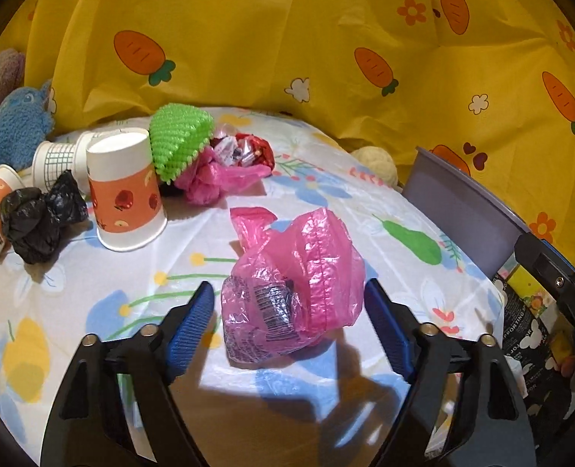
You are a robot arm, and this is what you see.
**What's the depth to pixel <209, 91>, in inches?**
Around 15.3 inches.

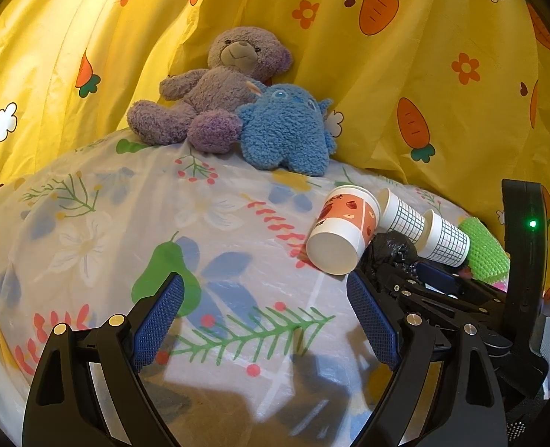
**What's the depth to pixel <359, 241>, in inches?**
Around 7.8 inches.

